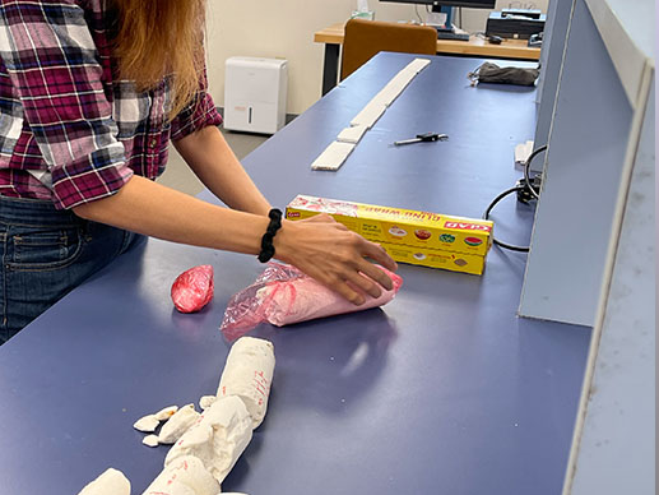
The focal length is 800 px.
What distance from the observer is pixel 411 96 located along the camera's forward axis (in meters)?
2.81

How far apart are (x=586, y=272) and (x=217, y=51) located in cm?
477

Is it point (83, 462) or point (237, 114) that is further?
point (237, 114)

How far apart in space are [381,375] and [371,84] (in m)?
2.02

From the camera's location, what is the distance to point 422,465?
0.93 meters

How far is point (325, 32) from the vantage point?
15.3ft

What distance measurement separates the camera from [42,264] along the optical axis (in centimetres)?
122

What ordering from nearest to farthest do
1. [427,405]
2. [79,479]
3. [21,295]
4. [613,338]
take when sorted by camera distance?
[613,338] → [79,479] → [427,405] → [21,295]

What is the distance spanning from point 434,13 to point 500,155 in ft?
10.7

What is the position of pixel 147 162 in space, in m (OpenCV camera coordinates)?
(-0.30, -0.14, 1.29)

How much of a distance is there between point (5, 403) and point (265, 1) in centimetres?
492

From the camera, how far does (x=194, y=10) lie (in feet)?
3.86

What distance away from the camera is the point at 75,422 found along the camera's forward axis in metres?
0.92

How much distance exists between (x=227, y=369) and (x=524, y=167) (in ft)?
4.15

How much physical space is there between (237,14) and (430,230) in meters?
4.50

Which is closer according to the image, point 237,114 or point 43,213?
point 43,213

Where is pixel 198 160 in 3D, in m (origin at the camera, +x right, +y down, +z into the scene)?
(-0.25, -0.16, 1.48)

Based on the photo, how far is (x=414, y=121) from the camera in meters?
2.45

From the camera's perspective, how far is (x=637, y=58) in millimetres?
397

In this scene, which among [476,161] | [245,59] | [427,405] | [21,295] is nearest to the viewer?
[427,405]

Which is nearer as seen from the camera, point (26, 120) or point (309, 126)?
point (26, 120)

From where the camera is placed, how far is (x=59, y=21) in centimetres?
98

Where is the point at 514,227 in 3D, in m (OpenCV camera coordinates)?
(0.36, -0.04, 1.66)
